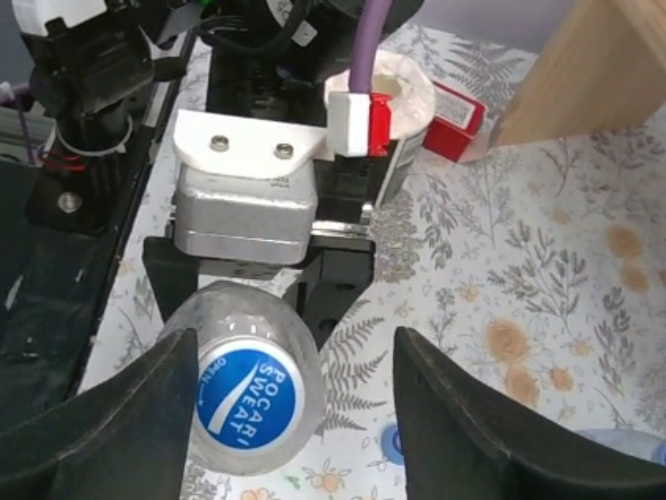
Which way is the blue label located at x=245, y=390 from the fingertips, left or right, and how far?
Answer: 1.2 centimeters left or so.
